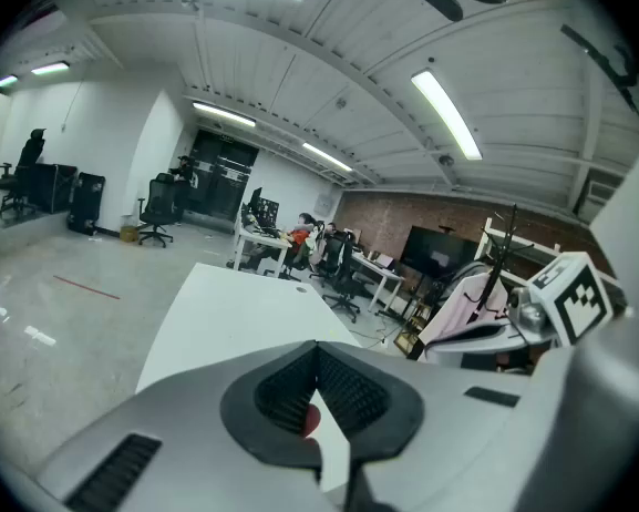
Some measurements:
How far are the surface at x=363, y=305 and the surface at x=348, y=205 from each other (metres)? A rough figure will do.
3.4

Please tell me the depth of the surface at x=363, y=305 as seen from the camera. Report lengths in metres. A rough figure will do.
3.0

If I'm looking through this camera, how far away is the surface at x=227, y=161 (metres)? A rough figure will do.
4.0

